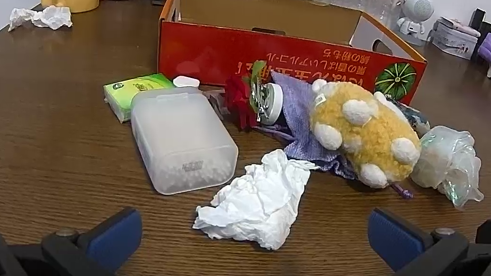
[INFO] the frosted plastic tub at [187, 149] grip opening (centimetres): 7
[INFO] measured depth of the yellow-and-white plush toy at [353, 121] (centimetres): 26
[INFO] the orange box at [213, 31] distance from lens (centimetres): 36
